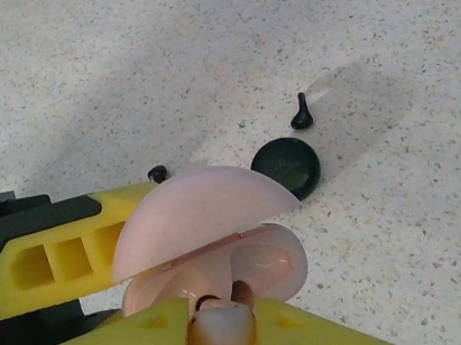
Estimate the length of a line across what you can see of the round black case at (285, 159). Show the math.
Physical size ≈ 4.7 cm
Endpoints: (263, 145), (318, 181)
Size in the image = √((318 - 263)² + (181 - 145)²) = 66 px
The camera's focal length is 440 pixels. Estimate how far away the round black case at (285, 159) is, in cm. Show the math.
Depth = focal length · physical size / size in the image = 440 · 4.7 / 66 = 31.3 cm
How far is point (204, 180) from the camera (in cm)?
9.7
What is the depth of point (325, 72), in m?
0.343
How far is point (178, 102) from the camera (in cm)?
38.3
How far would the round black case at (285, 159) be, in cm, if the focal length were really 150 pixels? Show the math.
Depth = focal length · physical size / size in the image = 150 · 4.7 / 66 = 10.7 cm
